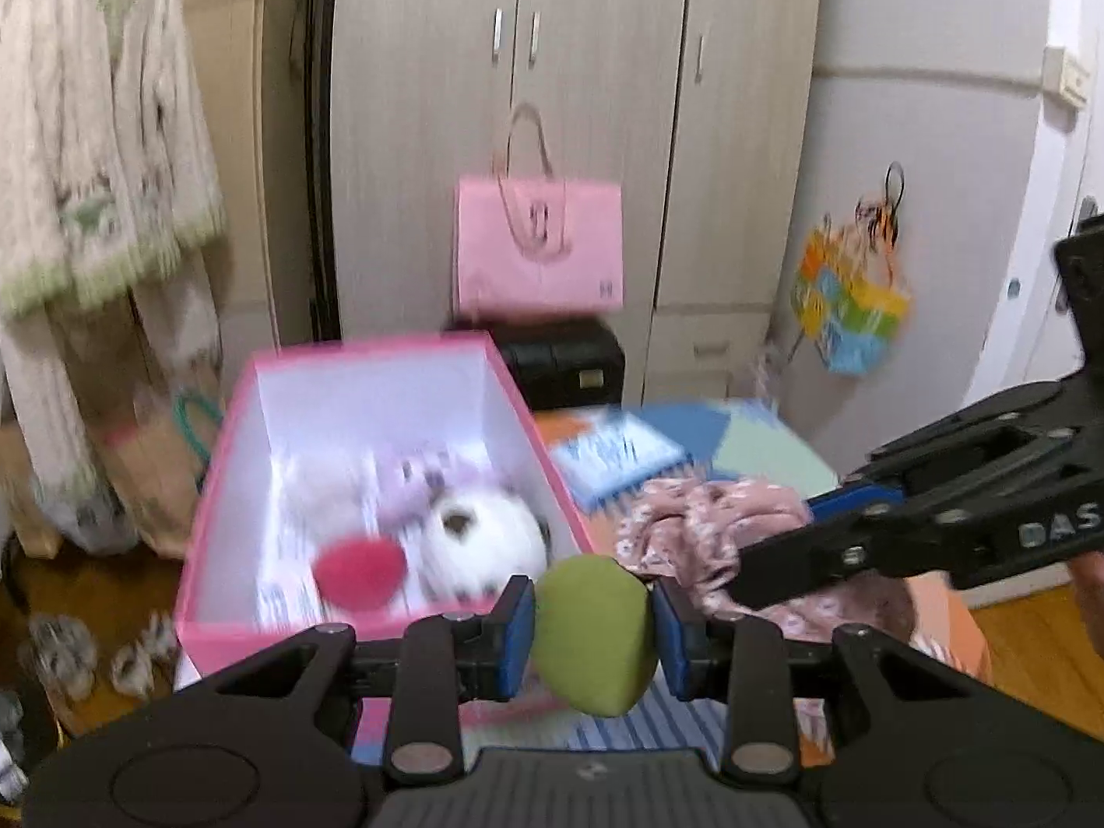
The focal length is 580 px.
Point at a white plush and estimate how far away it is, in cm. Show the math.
Position in the image: (479, 538)
Opposite edges: (420, 553), (542, 534)
Span in pixels = √((542 - 420)² + (553 - 534)²) = 123 px
Real span ≈ 7.1 cm
Distance = focal length · real span / span in pixels = 580 · 7.1 / 123 = 33.5 cm
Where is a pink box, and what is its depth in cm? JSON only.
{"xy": [393, 397], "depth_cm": 46.7}
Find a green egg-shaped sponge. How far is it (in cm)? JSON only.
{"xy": [592, 650], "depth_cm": 14.8}
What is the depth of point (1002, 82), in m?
0.610
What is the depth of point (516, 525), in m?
0.327
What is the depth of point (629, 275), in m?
1.238
